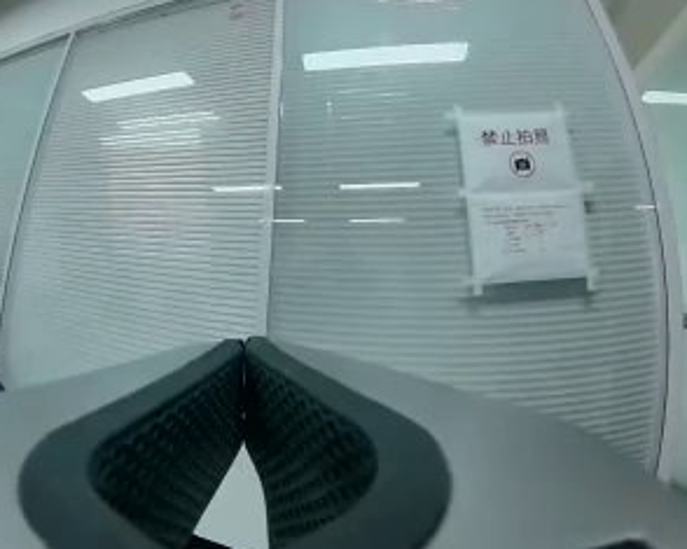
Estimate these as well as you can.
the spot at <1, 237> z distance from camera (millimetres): 1006
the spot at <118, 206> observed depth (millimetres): 970
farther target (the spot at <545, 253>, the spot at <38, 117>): spot at <38, 117>
